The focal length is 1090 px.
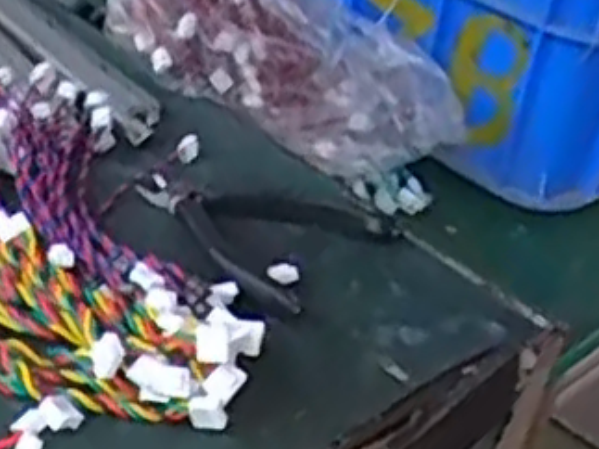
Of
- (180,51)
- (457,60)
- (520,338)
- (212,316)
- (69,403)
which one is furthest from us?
(457,60)

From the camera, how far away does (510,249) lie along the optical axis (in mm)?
869

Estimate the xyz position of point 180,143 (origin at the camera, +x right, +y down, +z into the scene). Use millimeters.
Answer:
(-80, -54, 731)

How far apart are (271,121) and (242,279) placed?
0.735 feet

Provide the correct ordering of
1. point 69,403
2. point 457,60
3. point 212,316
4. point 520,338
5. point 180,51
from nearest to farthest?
point 69,403, point 212,316, point 520,338, point 180,51, point 457,60

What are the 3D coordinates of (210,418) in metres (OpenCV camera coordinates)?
(-0.041, 0.089, 0.506)

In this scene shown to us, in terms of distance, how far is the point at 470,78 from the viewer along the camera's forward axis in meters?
0.888

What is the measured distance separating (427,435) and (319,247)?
138mm

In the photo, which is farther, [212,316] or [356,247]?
[356,247]

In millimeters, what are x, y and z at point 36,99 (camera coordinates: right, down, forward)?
(-174, -83, 713)

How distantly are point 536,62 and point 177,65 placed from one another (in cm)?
26.8

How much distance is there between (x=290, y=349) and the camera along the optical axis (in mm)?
569

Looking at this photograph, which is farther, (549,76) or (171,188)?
(549,76)

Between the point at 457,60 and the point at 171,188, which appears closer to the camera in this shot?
the point at 171,188

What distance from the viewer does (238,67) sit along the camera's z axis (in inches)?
31.82

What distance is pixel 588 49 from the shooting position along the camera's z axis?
802 mm

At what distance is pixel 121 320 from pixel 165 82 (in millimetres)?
312

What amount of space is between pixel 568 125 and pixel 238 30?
26.1 cm

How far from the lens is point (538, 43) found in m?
0.817

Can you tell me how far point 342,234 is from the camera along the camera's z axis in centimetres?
66.6

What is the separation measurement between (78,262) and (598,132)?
0.456m

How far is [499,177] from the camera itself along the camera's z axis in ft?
2.842

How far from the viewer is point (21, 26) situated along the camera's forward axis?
2.758ft
